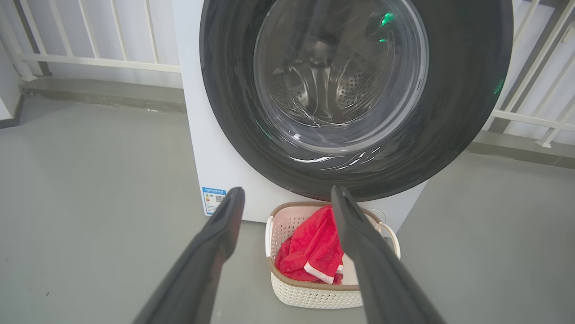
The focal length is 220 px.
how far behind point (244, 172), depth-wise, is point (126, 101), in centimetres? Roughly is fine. 53 cm
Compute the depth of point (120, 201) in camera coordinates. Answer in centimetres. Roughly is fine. 65 cm
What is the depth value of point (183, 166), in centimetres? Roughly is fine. 84 cm
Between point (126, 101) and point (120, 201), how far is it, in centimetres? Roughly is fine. 73 cm
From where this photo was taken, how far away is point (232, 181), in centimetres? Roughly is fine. 60 cm
